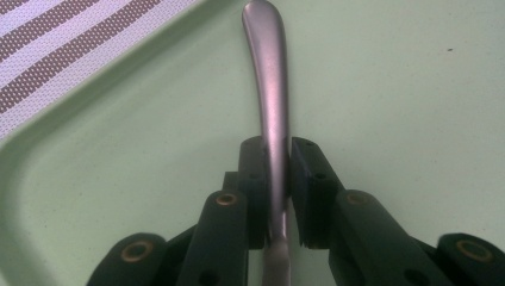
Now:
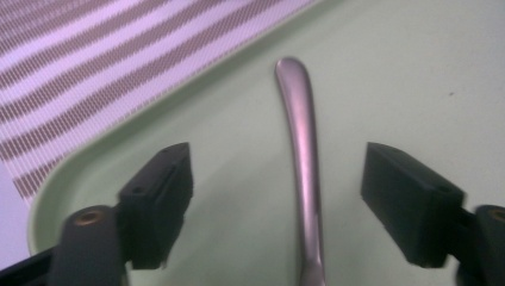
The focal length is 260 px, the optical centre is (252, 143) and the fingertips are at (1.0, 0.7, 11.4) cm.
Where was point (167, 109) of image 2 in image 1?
[119, 78]
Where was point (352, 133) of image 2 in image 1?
[330, 98]
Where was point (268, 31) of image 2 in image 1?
out of view
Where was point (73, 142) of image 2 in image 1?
[18, 121]
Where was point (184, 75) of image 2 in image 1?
[140, 36]
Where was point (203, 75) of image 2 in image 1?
[158, 35]
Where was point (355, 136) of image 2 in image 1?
[334, 104]
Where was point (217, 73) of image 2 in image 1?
[175, 31]
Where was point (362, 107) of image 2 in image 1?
[344, 68]
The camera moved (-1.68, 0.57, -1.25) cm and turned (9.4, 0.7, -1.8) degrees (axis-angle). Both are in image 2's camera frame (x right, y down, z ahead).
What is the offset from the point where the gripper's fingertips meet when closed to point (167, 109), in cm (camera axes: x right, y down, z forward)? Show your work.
Match in image 1: (119, 78)
Lens distortion: small
Without the rotation = (119, 78) rotated by (-9.4, -0.7, 1.8) degrees = (120, 118)
Shift in x = 120 - 167 = -47 px
Pixels from centre = 120 - 252 = -132 px
Depth = (focal length * move right - pixels from centre * move ahead) / shift = (260 * (-1.68) - (-132) * (-1.25)) / (-47) = (-436.8 - 165) / (-47) = -601.8 / (-47) = 12.8 cm
Right of the camera = (x - centre x) * depth / focal length = (167 - 252) * 12.8 / 260 = -4.2 cm
Down from the camera = (y - centre y) * depth / focal length = (109 - 143) * 12.8 / 260 = -1.7 cm
From the fingertips = (right, down, depth) - fingertips = (-4.2, -1.7, 12.8) - (1.0, 0.7, 11.4) = (-5.2, -2.4, 1.4) cm
Would closing now pinch that exact spot? no
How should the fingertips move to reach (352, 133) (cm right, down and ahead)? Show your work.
Match in image 1: (330, 98)
Lens distortion: small
Without the rotation = (330, 98) rotated by (-9.4, -0.7, 1.8) degrees = (326, 144)
Shift in x = 326 - 352 = -26 px
Pixels from centre = 326 - 252 = 74 px
Depth = (focal length * move right - pixels from centre * move ahead) / shift = (260 * (-1.68) - 74 * (-1.25)) / (-26) = (-436.8 - (-92.5)) / (-26) = -344.3 / (-26) = 13.2 cm
Right of the camera = (x - centre x) * depth / focal length = (352 - 252) * 13.2 / 260 = 5.1 cm
Down from the camera = (y - centre y) * depth / focal length = (133 - 143) * 13.2 / 260 = -0.5 cm
From the fingertips = (right, down, depth) - fingertips = (5.1, -0.5, 13.2) - (1.0, 0.7, 11.4) = (4.1, -1.2, 1.8) cm
Would closing now pinch that exact spot? no
